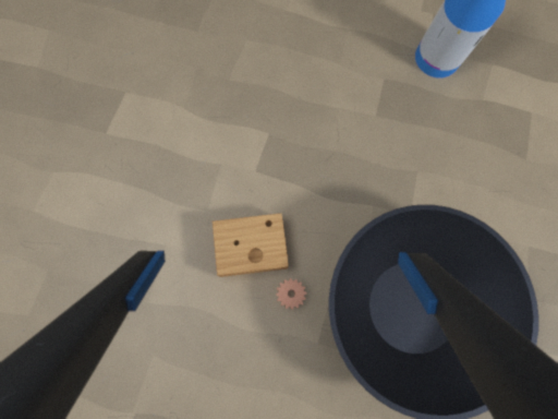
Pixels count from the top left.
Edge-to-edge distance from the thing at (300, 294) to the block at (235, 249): 0.9 cm
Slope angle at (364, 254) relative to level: 51°
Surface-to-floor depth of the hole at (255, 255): 0.8 cm
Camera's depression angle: 77°
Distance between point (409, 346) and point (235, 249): 17.9 cm
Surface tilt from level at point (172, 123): 0°
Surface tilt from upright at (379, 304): 90°
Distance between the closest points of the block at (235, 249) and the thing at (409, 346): 4.5 cm
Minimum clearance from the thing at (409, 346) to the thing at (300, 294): 3.7 cm
